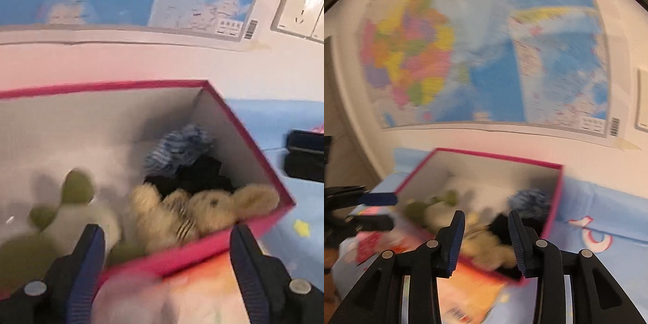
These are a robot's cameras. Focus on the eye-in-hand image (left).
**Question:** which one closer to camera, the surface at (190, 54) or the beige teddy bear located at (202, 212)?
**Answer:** the beige teddy bear located at (202, 212)

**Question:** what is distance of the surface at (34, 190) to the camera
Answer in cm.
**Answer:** 27.8cm

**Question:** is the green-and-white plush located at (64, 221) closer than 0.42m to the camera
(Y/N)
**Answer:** Y

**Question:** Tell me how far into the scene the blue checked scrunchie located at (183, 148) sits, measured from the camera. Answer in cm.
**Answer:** 30.2cm

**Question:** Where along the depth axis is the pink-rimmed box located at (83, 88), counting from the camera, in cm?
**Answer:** 26.3cm

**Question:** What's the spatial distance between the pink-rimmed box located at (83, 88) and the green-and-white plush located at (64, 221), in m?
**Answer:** 0.128m

